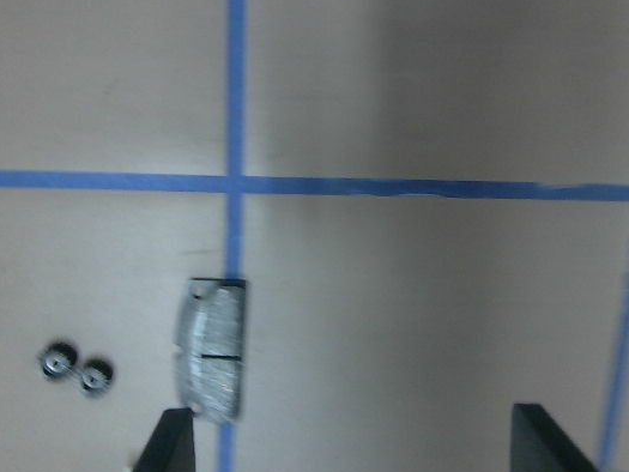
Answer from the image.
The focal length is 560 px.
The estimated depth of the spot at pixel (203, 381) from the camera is 0.334 m.
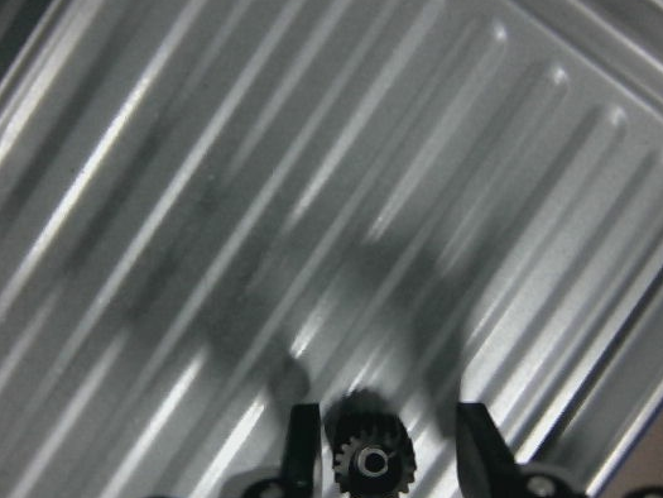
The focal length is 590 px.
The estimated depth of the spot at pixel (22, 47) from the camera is 0.144 m.
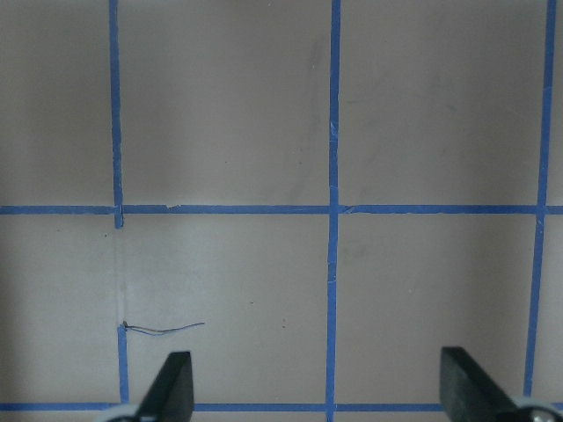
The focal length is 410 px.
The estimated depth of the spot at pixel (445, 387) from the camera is 0.140 m.
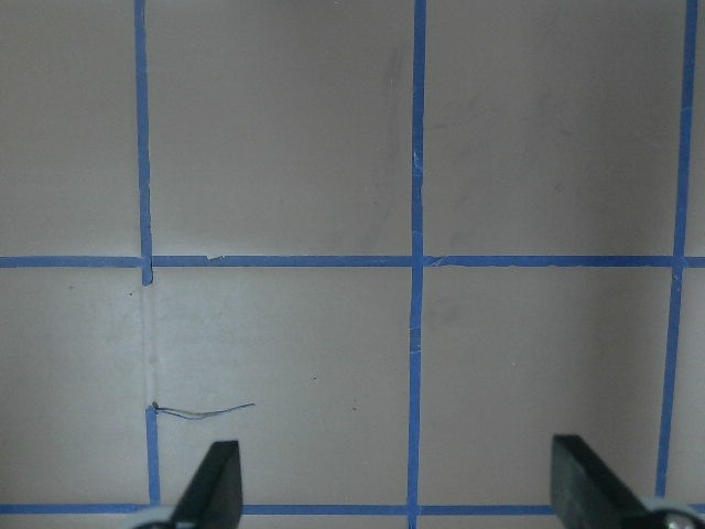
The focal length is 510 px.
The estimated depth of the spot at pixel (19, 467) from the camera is 0.488 m.
